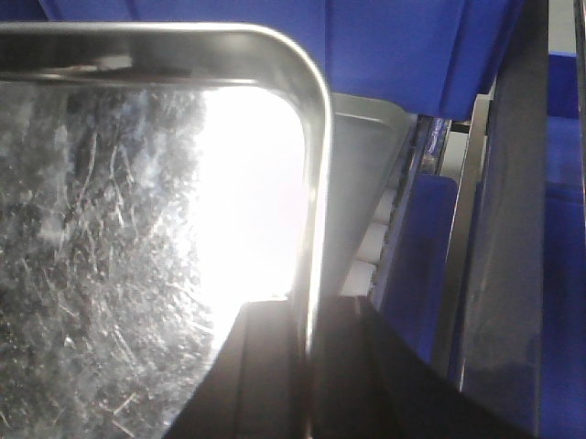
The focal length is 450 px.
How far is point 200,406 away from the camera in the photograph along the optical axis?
7.5 centimetres

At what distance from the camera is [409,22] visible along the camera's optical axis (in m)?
0.33

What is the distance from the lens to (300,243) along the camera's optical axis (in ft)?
0.52

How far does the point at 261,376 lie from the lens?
84 millimetres

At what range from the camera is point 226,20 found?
0.36m

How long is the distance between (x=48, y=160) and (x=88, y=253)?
48 millimetres

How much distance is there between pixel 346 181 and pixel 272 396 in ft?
0.89

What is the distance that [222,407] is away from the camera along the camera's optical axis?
0.07 m

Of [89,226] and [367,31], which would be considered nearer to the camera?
[89,226]

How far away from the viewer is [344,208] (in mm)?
322

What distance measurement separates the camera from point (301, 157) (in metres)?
0.17

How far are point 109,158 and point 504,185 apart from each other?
247mm

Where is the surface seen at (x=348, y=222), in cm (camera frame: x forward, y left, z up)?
(31.4, -3.9, -1.2)

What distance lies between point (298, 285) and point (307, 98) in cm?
7.0

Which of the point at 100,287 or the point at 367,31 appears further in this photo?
the point at 367,31

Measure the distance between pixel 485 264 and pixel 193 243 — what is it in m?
0.18

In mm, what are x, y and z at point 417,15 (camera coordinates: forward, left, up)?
(322, -88, 135)

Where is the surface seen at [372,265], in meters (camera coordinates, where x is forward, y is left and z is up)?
(0.307, -0.054, -0.041)

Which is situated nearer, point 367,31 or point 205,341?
point 205,341

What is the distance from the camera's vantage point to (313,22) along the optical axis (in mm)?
348

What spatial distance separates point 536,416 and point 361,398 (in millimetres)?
179
